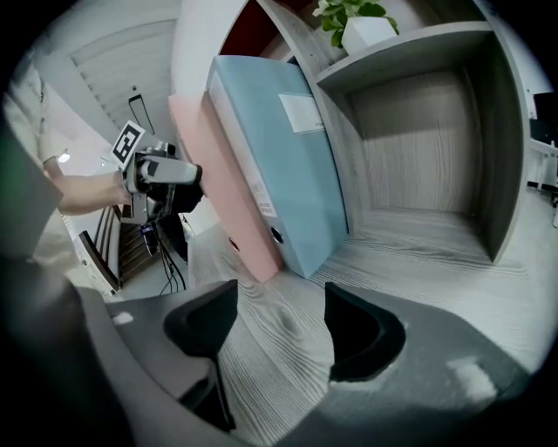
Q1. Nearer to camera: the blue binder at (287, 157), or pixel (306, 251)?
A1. the blue binder at (287, 157)

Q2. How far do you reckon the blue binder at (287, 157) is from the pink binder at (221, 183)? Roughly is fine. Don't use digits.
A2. ninety millimetres

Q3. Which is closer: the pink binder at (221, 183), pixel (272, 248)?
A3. the pink binder at (221, 183)

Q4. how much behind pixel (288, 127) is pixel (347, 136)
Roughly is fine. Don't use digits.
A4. forty-seven millimetres

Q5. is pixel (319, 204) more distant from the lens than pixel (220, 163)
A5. yep

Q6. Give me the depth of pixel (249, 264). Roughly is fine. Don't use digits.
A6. two hundred three millimetres

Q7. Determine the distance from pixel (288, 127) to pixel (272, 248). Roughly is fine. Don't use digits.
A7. one hundred eighty millimetres

